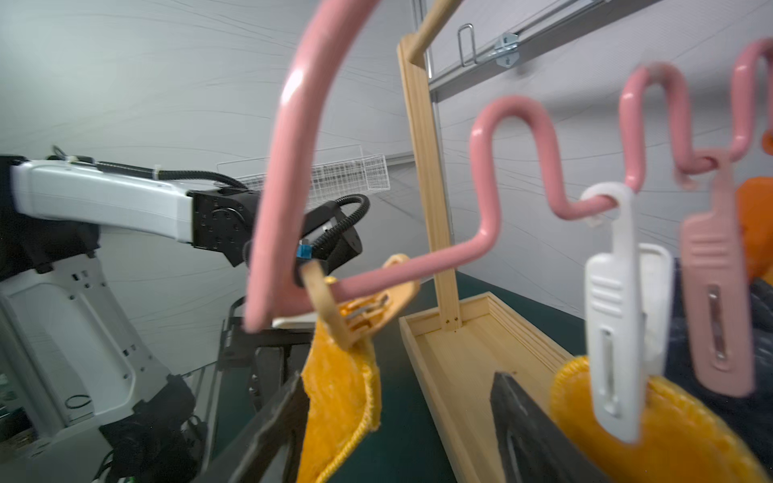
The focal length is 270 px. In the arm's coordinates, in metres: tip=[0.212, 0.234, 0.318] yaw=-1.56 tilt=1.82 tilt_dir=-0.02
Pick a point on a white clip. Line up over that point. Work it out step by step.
White clip: pixel (610, 314)
Spot straight below the gripper: below the image
Gap right in the image ≈ 0.076 m
Gap up in the image ≈ 0.003 m
Image right, in the arm's axes = (cos(yaw), sin(yaw)) = (cos(-1.56), sin(-1.56)) = (0.011, -1.000)
Image up, in the arm's axes = (-sin(yaw), cos(yaw)) = (1.000, 0.011)
Move = gap right × image right + gap up × image up = 0.076 × (0.011, -1.000) + 0.003 × (1.000, 0.011) = (0.004, -0.076) m
Goal = tip + move = (0.212, 0.234) + (0.004, -0.076) = (0.216, 0.158) m
Length of the move = √(0.004² + (-0.076)²) = 0.076 m
Lined up to begin with (within 0.02 m)? 0.076 ≥ 0.02, so no
